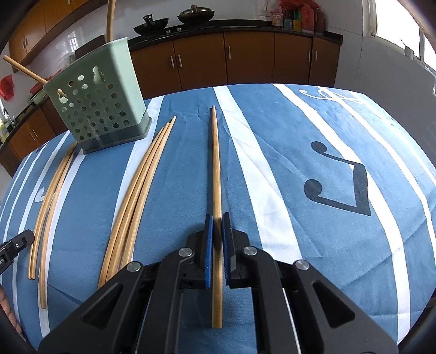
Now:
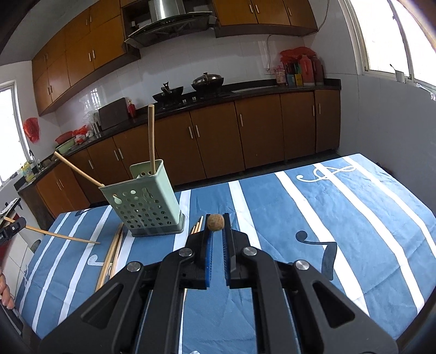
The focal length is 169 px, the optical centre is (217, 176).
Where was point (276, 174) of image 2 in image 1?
[273, 84]
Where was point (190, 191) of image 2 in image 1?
[163, 96]
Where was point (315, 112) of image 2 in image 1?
[311, 58]
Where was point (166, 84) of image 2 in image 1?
[150, 16]
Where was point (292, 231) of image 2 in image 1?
[305, 139]
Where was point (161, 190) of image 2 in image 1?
[117, 67]
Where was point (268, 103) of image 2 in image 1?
[260, 39]
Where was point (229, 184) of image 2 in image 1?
[214, 88]
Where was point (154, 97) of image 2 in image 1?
[135, 29]
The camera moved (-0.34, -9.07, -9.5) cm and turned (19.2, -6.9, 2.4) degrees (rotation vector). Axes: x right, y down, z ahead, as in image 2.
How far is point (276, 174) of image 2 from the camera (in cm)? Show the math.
In image 1: (273, 84)
Lens distortion: too large to triangulate
Depth ≈ 45.1 cm
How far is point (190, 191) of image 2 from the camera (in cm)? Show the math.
In image 1: (163, 96)
Lens distortion: too large to triangulate
Depth ≈ 45.9 cm
